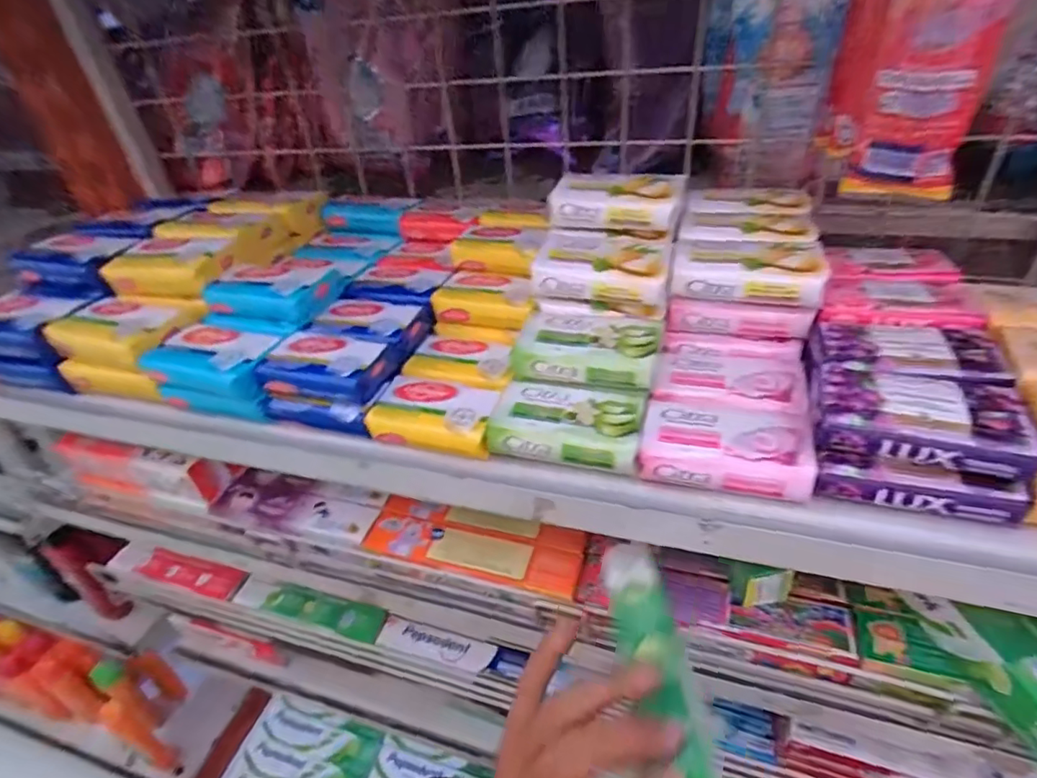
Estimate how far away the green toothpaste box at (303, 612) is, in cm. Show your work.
Opposite edges: (239, 589), (382, 628)
True size ≈ 14.7 cm
Apparent size = √((382 - 239)² + (628 - 589)²) = 148 px
Focal length ≈ 550 px
Depth = focal length × true size / apparent size = 550 × 14.7 / 148 = 54.6 cm
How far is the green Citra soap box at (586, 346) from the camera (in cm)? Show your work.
Opposite edges: (512, 348), (656, 356)
True size ≈ 8.6 cm
Apparent size = √((656 - 512)² + (356 - 348)²) = 144 px
Depth = focal length × true size / apparent size = 550 × 8.6 / 144 = 32.8 cm
